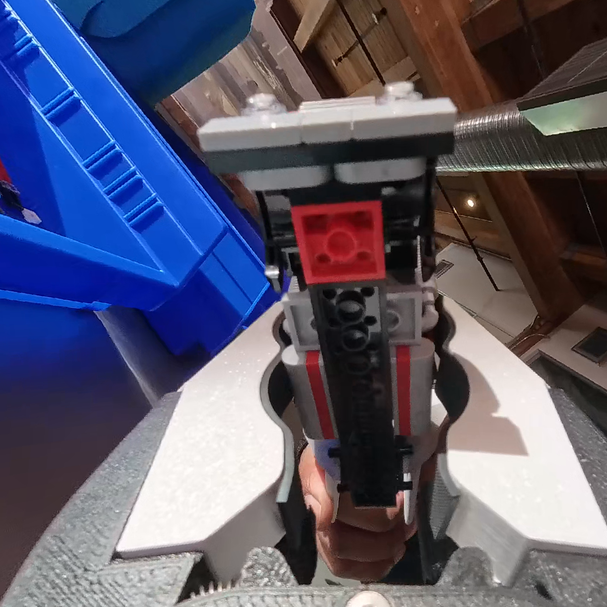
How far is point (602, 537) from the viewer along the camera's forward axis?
0.171ft

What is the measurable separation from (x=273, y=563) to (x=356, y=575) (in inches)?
7.63

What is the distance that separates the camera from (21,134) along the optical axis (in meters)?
0.321

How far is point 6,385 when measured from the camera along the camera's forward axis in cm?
18.9

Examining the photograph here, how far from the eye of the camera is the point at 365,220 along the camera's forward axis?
0.076 meters

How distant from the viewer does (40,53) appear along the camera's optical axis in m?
0.328

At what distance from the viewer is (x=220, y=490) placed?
0.071m

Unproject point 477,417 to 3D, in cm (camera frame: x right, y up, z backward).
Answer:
(3.7, -2.4, -7.8)

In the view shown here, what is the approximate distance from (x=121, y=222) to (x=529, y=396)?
11.26 inches

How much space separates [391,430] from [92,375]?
7.60 inches

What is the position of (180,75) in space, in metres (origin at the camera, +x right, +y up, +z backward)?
(-0.129, 0.251, -0.512)

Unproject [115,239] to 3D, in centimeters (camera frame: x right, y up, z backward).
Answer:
(-12.1, 4.0, -30.1)

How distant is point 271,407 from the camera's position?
0.303ft

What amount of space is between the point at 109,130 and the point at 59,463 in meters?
0.231

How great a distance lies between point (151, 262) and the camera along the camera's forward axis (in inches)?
11.58

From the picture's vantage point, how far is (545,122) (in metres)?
2.122
